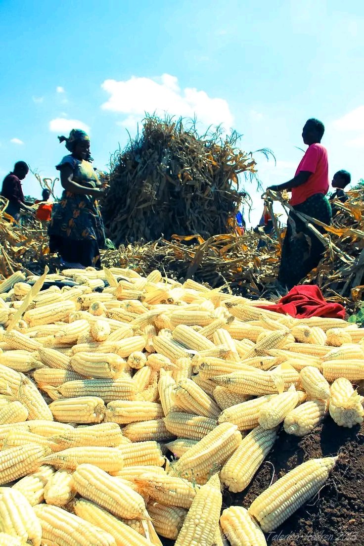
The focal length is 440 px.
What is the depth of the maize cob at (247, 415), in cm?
241.4
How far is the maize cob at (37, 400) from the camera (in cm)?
270.9
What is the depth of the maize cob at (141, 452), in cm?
230.3
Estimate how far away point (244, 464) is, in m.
2.19
